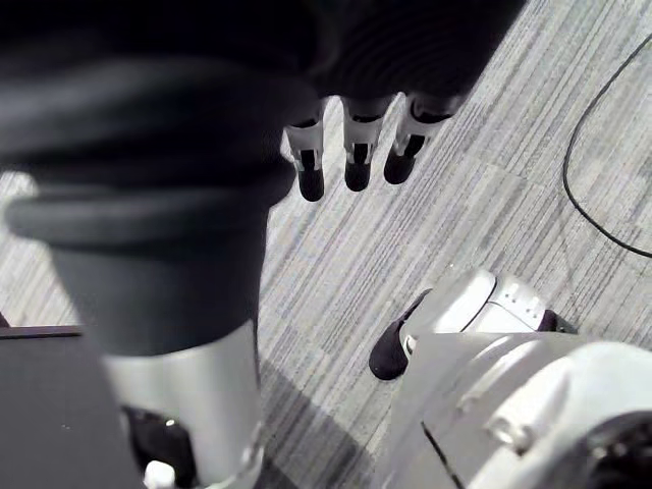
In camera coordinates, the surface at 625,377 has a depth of 7.9 centimeters.
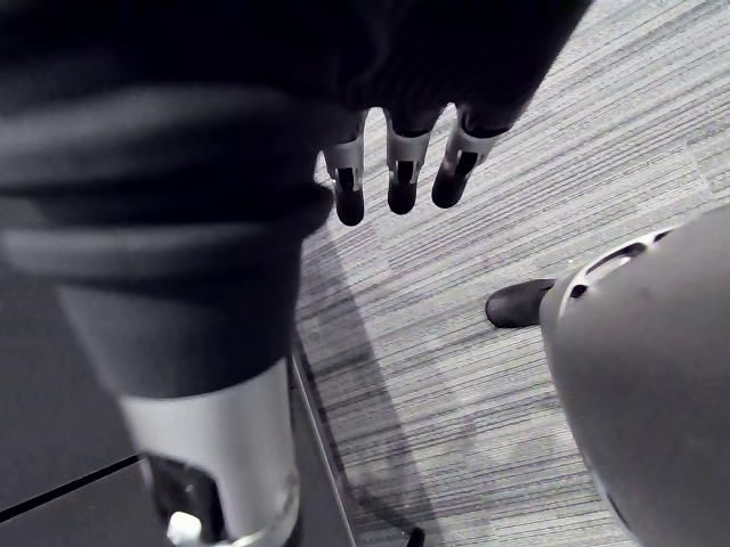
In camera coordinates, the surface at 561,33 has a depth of 6.6 centimeters.
